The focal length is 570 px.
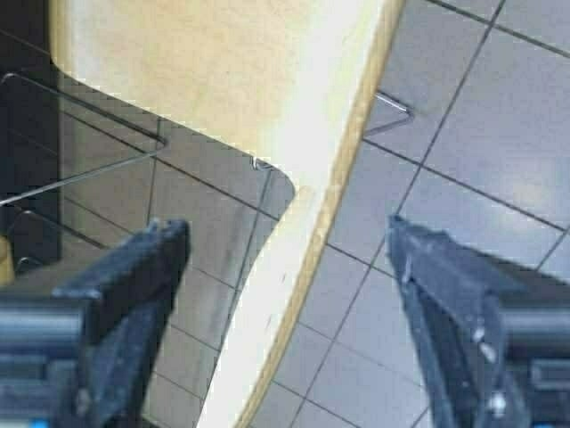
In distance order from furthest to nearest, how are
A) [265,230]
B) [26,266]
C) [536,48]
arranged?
[26,266]
[265,230]
[536,48]

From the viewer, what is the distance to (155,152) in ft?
4.11

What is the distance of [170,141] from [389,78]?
1.646 feet

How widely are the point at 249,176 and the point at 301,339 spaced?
0.48 meters

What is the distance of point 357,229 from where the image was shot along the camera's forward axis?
1.20 m

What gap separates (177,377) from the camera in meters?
1.72

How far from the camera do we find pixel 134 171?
131.8 cm

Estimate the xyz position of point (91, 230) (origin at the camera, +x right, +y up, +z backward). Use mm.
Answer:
(-567, -80, -1492)

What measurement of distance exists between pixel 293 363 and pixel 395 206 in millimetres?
600

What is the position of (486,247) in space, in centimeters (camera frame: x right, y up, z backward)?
(35.0, -9.3, -111.8)

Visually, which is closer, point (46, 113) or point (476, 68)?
point (476, 68)

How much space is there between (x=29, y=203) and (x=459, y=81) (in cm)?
117.5

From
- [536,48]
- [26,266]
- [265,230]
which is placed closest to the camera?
[536,48]

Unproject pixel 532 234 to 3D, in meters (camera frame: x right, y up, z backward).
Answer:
(0.420, -0.064, -1.068)

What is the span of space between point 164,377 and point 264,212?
79.3 cm

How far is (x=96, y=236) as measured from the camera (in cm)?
149.8

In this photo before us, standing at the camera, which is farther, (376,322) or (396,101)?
(376,322)

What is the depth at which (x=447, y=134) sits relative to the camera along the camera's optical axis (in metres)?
1.02

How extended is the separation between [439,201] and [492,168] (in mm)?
124

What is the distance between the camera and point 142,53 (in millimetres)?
651

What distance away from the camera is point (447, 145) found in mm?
1033

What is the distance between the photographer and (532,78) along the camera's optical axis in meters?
0.92
